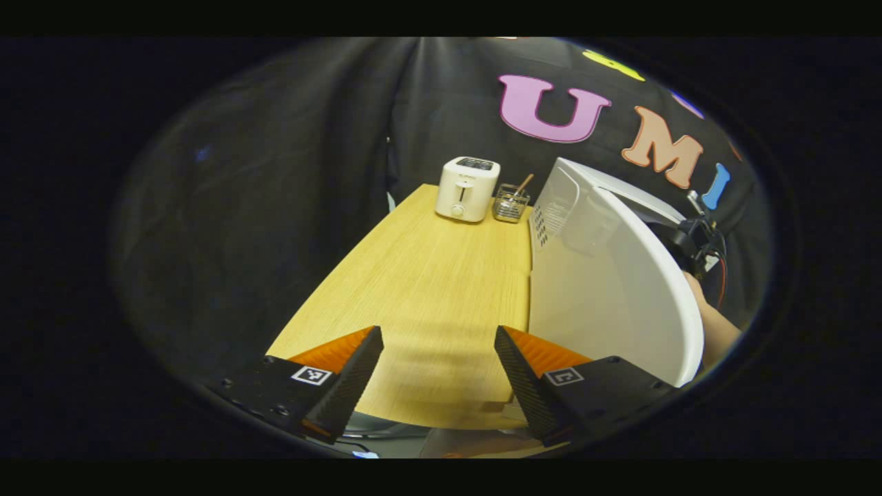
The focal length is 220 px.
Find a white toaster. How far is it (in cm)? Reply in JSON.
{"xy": [470, 174], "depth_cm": 43.6}
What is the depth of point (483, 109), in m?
0.50
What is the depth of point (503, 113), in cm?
49.2
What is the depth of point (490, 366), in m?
0.25
